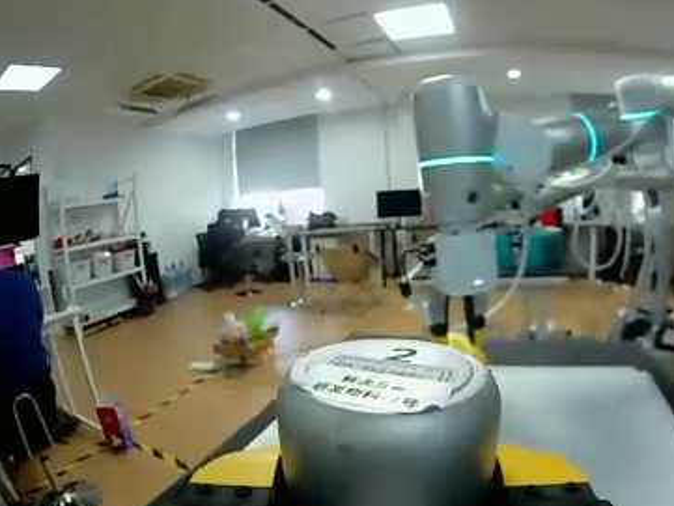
**Could you check if the spot at pixel (198, 131) is closer to the camera than 13 m? (yes/no)**
Yes

**Find the depth of the spot at pixel (527, 370). In m, please. Number only.**
0.62

**distance from camera to the spot at pixel (157, 30), in m? Number only.**
2.56

**Is the camera more than 2.6 m away from the spot at pixel (389, 236)? (yes/no)**
Yes

